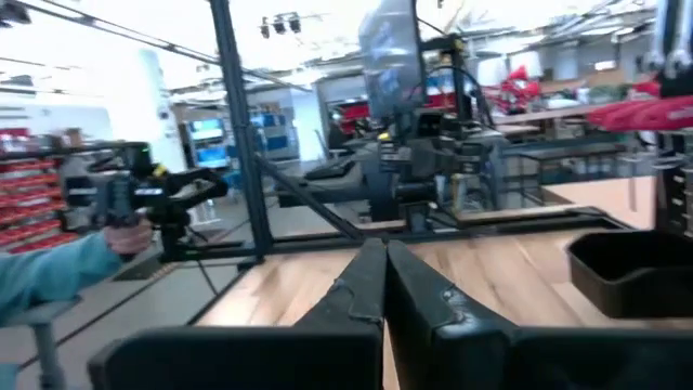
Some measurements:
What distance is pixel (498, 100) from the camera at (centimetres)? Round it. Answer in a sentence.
Pixel (498, 100) has a depth from the camera of 279 cm.
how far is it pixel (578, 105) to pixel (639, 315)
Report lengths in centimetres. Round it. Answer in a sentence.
A straight line from pixel (578, 105) to pixel (639, 315) would be 275 cm long.
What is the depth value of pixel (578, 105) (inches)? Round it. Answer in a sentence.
The depth of pixel (578, 105) is 101 in.
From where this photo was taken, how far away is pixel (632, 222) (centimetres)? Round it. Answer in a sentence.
Measured from the camera, pixel (632, 222) is 70 cm away.
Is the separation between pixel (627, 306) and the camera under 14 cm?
No.
